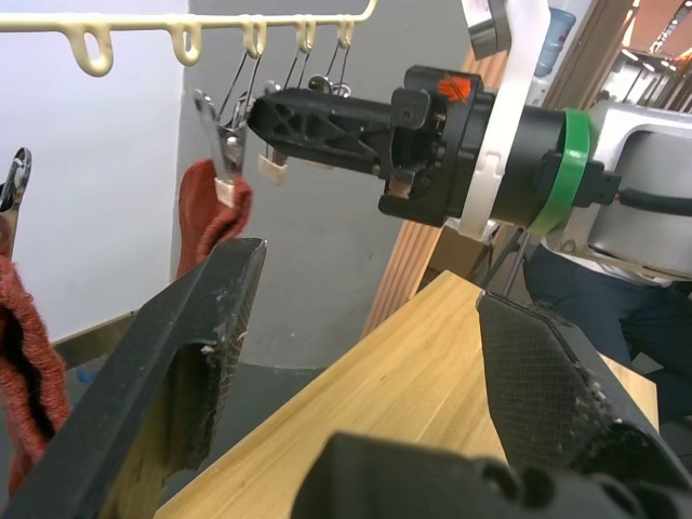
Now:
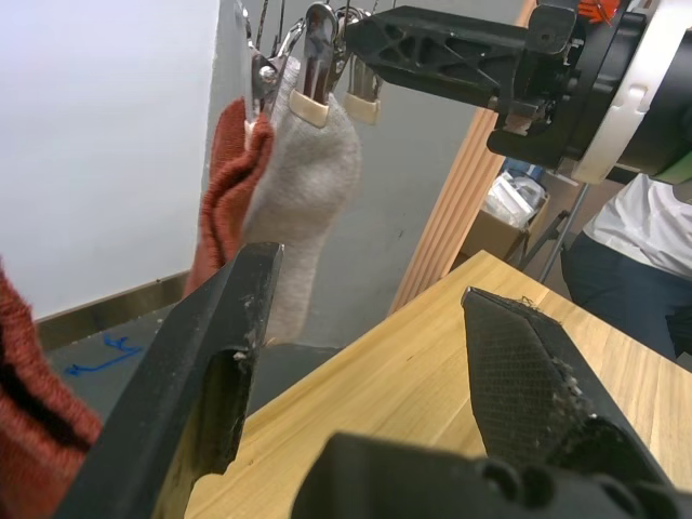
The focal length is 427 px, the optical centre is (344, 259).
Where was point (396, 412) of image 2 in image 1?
[373, 429]
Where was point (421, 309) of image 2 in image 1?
[391, 331]
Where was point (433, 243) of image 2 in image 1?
[400, 266]
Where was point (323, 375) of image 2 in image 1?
[304, 399]
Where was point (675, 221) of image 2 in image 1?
hidden
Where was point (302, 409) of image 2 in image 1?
[286, 432]
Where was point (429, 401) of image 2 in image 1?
[403, 416]
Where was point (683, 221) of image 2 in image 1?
hidden
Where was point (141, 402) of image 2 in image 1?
on the gripper
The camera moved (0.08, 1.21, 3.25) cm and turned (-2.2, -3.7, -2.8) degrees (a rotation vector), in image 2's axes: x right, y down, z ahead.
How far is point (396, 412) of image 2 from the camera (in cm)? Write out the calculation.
Same point in image 1: (373, 429)
Lens distortion: small
Corrected for the turn = (373, 429) rotated by (2.2, 3.7, 2.8) degrees = (392, 413)
Shift in x = 392 - 396 = -4 px, too small to triangulate
Depth ≈ 31.8 cm
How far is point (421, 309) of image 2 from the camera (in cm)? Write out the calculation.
Same point in image 1: (391, 331)
Lens distortion: small
Corrected for the turn = (391, 331) rotated by (2.2, 3.7, 2.8) degrees = (416, 318)
Shift in y = 318 - 309 = 9 px, too small to triangulate
Depth ≈ 41.8 cm
